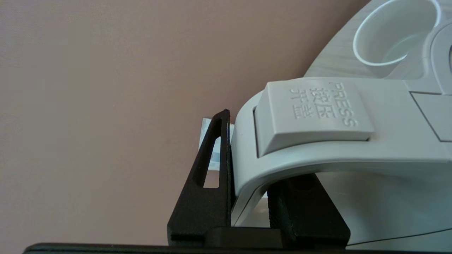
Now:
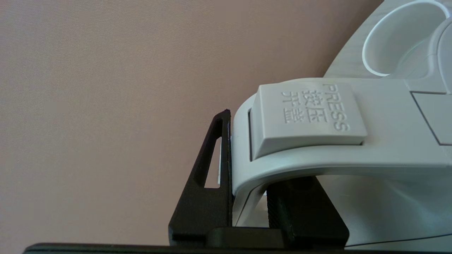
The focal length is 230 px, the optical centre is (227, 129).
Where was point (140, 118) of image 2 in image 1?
[119, 92]
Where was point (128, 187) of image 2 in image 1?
[101, 165]
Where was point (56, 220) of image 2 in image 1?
[15, 196]
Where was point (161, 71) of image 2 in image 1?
[146, 43]
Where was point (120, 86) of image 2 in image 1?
[99, 53]
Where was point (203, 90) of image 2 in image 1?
[189, 68]
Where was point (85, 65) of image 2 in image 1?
[61, 24]
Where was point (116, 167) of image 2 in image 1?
[88, 142]
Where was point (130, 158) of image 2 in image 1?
[105, 133]
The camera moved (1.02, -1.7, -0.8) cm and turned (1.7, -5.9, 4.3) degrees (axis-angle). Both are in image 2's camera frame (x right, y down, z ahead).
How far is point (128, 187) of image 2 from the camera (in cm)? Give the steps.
Match in image 1: (101, 165)
Lens distortion: small
With the camera's turn undone = (101, 165) rotated by (-1.7, 5.9, -4.3) degrees = (133, 178)
Shift in y = 178 - 187 = -9 px, too small to triangulate
Estimated depth: about 39.7 cm
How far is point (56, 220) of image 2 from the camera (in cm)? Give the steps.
Match in image 1: (15, 196)
Lens distortion: small
With the camera's turn undone = (15, 196) rotated by (-1.7, 5.9, -4.3) degrees = (59, 211)
Shift in y = 211 - 220 = -9 px, too small to triangulate
Estimated depth: about 37.4 cm
